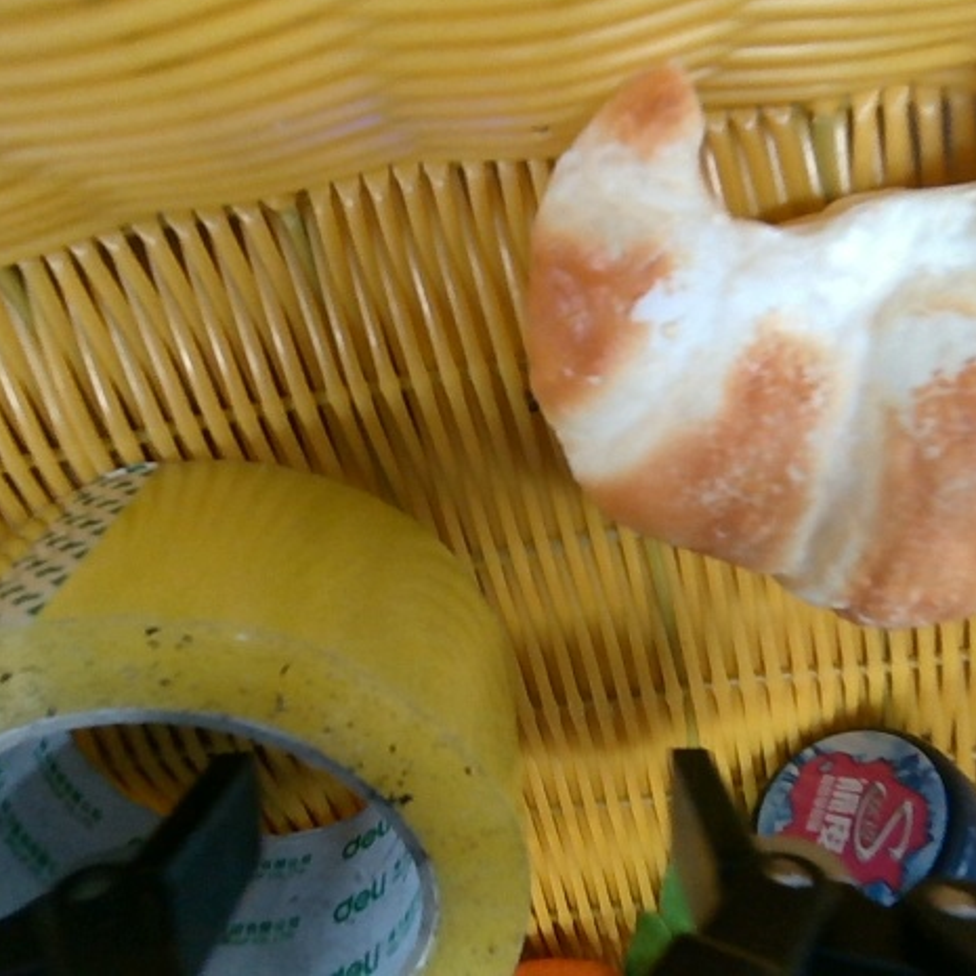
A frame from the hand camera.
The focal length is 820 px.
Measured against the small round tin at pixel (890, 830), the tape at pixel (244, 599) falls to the left in the image.
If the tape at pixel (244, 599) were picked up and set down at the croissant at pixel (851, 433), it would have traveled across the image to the right.
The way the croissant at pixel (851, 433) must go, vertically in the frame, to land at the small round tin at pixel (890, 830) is down.
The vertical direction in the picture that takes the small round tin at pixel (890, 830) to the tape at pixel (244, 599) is up.
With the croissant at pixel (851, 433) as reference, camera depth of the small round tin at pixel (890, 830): farther.
